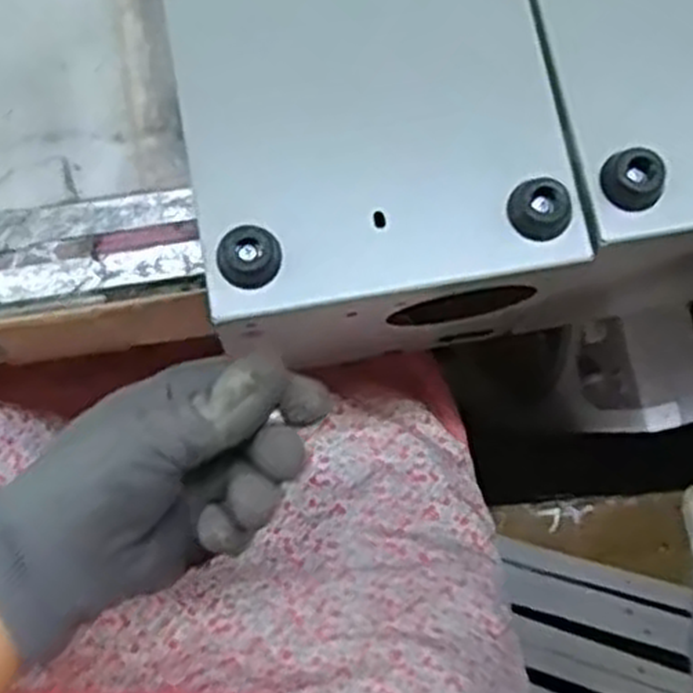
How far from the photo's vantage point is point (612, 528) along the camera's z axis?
818 millimetres

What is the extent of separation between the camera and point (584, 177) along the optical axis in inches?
15.12

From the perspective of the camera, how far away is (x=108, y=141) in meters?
0.390

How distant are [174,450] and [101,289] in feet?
0.264

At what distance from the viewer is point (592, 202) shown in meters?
0.382

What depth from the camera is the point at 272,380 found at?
0.354 meters

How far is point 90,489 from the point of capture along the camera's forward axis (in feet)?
1.093

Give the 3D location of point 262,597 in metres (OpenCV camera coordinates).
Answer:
(-0.042, 0.121, 0.455)

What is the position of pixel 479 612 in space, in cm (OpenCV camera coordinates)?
(6.7, 13.5, 48.7)

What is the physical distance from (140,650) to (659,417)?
386 mm

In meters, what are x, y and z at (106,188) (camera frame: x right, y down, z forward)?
(-0.103, -0.068, 0.387)

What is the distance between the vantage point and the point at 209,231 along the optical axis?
14.56 inches

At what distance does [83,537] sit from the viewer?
13.13 inches

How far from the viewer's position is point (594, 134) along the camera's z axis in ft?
1.278

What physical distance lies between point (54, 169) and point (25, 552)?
16.0 centimetres
